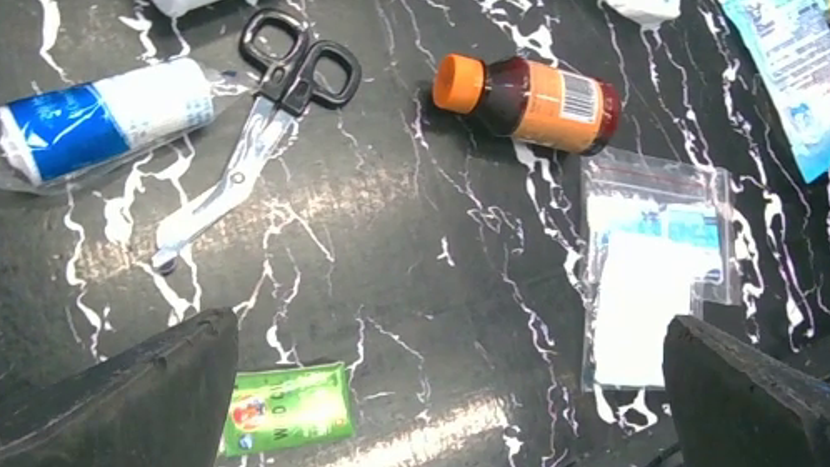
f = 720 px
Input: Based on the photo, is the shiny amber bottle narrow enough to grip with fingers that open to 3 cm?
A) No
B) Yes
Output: A
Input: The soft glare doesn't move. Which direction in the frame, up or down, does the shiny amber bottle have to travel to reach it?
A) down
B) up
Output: A
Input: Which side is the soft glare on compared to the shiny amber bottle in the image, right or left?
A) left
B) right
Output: A
